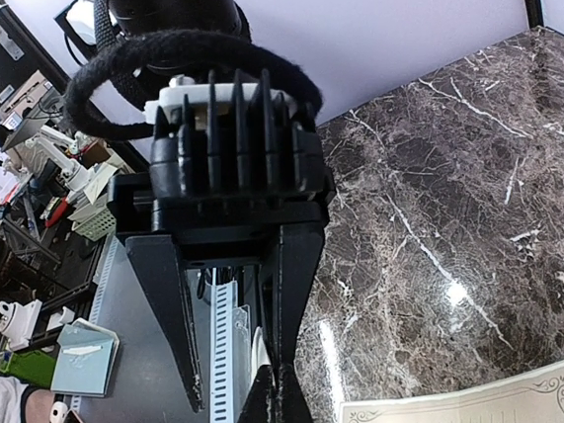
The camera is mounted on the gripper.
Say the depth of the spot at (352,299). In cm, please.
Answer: around 40.5 cm
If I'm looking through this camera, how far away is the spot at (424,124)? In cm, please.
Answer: around 53.4 cm
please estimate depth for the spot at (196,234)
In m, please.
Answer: around 0.132 m
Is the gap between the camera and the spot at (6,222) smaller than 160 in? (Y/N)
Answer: Y
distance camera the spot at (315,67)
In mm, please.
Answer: around 640 mm
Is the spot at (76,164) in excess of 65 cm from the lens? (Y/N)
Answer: Y
